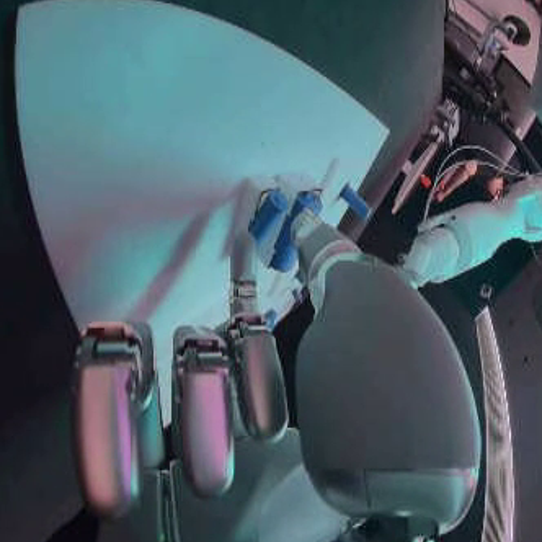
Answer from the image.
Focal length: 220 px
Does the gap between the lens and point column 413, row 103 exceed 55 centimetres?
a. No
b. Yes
a
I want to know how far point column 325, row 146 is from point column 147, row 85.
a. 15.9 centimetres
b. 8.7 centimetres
a
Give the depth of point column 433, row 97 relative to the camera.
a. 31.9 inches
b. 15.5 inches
b
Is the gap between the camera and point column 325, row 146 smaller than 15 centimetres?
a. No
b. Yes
a
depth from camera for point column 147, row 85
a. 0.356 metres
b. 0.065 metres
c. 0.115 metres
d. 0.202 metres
b
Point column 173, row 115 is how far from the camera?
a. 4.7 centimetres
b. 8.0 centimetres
b
